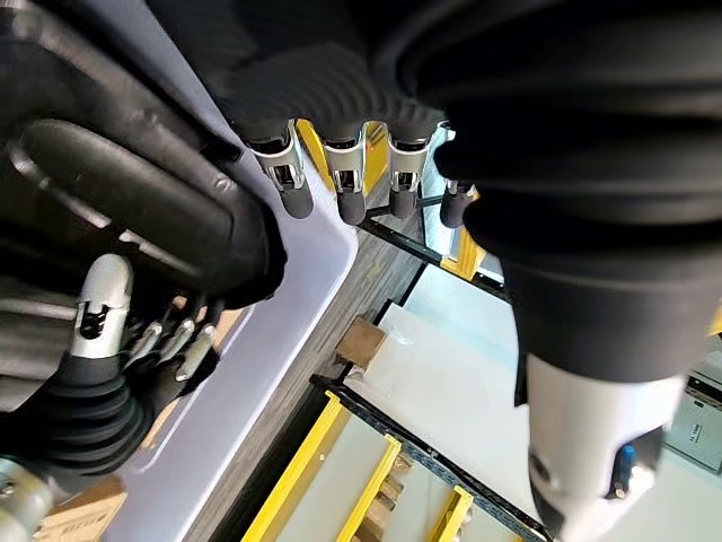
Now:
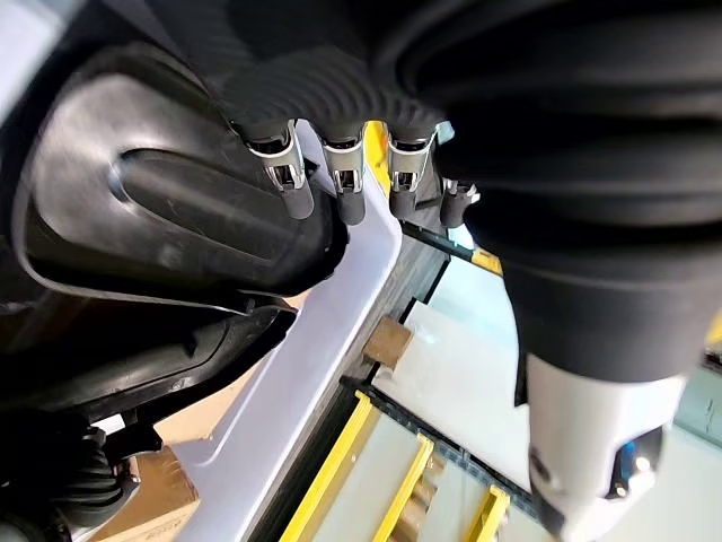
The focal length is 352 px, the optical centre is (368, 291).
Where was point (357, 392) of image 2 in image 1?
[327, 391]
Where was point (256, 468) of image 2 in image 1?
[200, 469]
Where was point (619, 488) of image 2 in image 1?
on the gripper
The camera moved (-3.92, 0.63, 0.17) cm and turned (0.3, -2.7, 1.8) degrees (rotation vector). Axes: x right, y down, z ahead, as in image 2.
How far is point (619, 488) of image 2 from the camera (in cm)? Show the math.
Same point in image 1: it moves with the camera, so can't triangulate
Depth ≈ 6.8 cm
